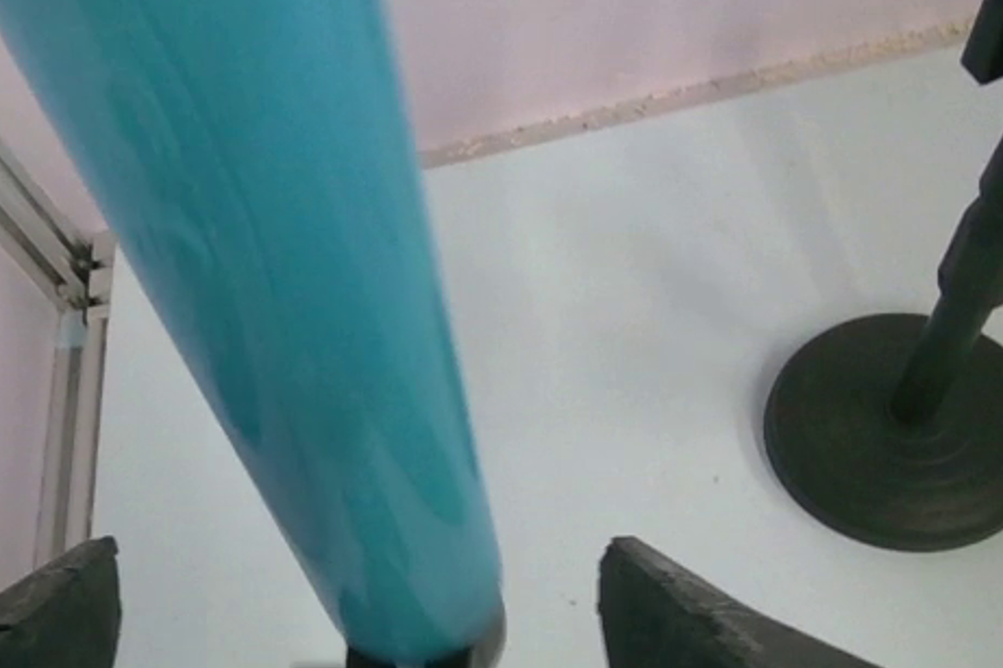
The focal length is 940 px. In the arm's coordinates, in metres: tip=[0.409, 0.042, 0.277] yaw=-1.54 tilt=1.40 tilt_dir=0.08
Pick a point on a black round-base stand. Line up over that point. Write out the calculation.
Black round-base stand: at (917, 486)
Going straight down, the gripper lands at: (359, 562)
Gap right in the picture ≈ 0.162 m
Gap up in the picture ≈ 0.115 m
Picture right, in the arm's axes = (cos(yaw), sin(yaw)) = (cos(-1.54), sin(-1.54)) = (0.031, -1.000)
Picture up, in the arm's axes = (-sin(yaw), cos(yaw)) = (1.000, 0.031)
Move = gap right × picture right + gap up × picture up = 0.162 × (0.031, -1.000) + 0.115 × (1.000, 0.031) = (0.120, -0.158) m
Target = tip + move = (0.409, 0.042) + (0.120, -0.158) = (0.529, -0.116) m
Distance to move = √(0.120² + (-0.158)²) = 0.198 m
Lined up before moving (within 0.02 m)? 0.198 ≥ 0.02, so no
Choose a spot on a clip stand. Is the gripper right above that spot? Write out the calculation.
Clip stand: at (910, 425)
Going straight down, the gripper lands at: (359, 562)
Gap right in the picture ≈ 0.165 m
Gap up in the picture ≈ 0.141 m
Picture right, in the arm's axes = (cos(yaw), sin(yaw)) = (cos(-1.54), sin(-1.54)) = (0.031, -1.000)
Picture up, in the arm's axes = (-sin(yaw), cos(yaw)) = (1.000, 0.031)
Move = gap right × picture right + gap up × picture up = 0.165 × (0.031, -1.000) + 0.141 × (1.000, 0.031) = (0.146, -0.161) m
Target = tip + move = (0.409, 0.042) + (0.146, -0.161) = (0.555, -0.119) m
Distance to move = √(0.146² + (-0.161)²) = 0.217 m
Lined up (within 0.02 m)? 0.217 ≥ 0.02, so no
